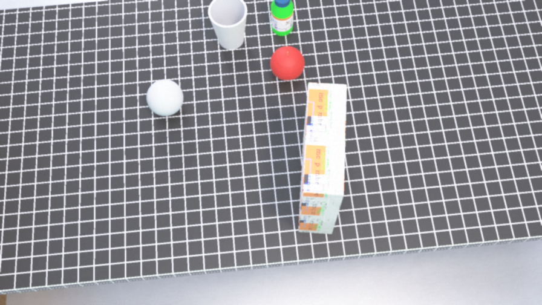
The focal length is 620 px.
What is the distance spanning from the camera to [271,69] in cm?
115.7

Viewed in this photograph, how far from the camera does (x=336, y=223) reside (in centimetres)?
107.4

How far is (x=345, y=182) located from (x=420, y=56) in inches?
11.90

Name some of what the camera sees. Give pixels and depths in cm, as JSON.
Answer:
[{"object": "box", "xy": [323, 158], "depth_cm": 88.9}, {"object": "cup", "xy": [228, 17], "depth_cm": 119.7}, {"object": "ball", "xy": [164, 97], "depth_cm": 110.1}]

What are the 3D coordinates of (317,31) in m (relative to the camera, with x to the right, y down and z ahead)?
(0.092, -0.241, 1.223)

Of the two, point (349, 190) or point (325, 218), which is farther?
point (349, 190)

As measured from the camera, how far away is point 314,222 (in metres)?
1.007

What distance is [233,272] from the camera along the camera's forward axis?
176.5cm

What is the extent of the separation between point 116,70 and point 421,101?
1.929ft

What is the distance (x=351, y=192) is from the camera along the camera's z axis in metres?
1.095

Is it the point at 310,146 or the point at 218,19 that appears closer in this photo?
the point at 310,146

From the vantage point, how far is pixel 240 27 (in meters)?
1.140

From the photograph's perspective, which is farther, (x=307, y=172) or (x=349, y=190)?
(x=349, y=190)

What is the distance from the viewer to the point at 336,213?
37.46 inches

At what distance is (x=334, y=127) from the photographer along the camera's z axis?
90.7cm

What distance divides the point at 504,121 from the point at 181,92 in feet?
1.966

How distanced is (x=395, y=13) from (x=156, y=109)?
515mm

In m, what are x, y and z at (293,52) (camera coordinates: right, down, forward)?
(0.041, -0.184, 1.138)
